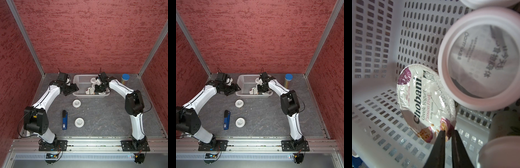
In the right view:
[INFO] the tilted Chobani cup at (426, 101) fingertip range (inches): 1.7
